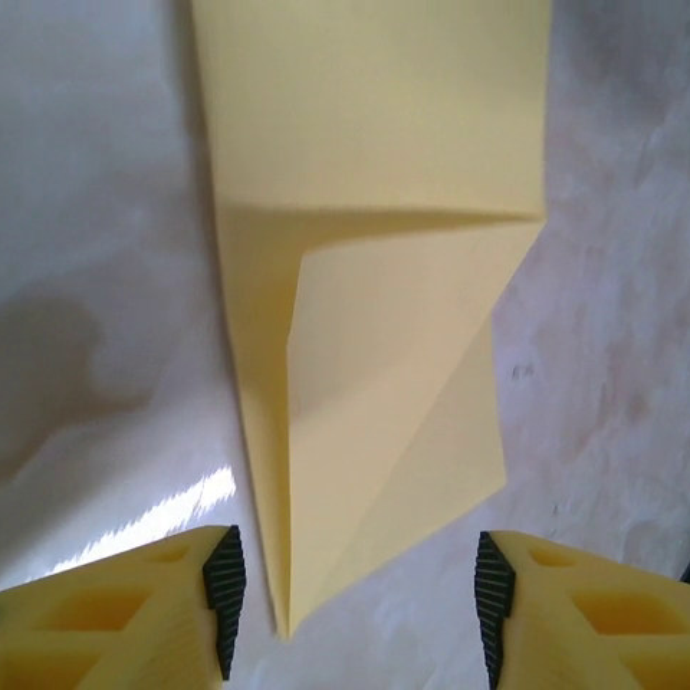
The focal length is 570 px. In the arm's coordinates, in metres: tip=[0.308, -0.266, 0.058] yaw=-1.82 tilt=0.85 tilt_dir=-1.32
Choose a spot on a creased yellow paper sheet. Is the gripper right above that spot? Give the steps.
Creased yellow paper sheet: pixel (375, 128)
Going straight down, the gripper lands at: (221, 492)
Gap right in the picture ≈ 0.042 m
Gap up in the picture ≈ 0.086 m
Picture right, in the arm's axes = (cos(yaw), sin(yaw)) = (cos(-1.82), sin(-1.82)) = (-0.247, -0.969)
Picture up, in the arm's axes = (-sin(yaw), cos(yaw)) = (0.969, -0.247)
Move = gap right × picture right + gap up × picture up = 0.042 × (-0.247, -0.969) + 0.086 × (0.969, -0.247) = (0.073, -0.062) m
New position = tip + move = (0.308, -0.266) + (0.073, -0.062) = (0.381, -0.328) m
Length of the move = √(0.073² + (-0.062)²) = 0.096 m
Lined up (within 0.02 m)? 0.096 ≥ 0.02, so no
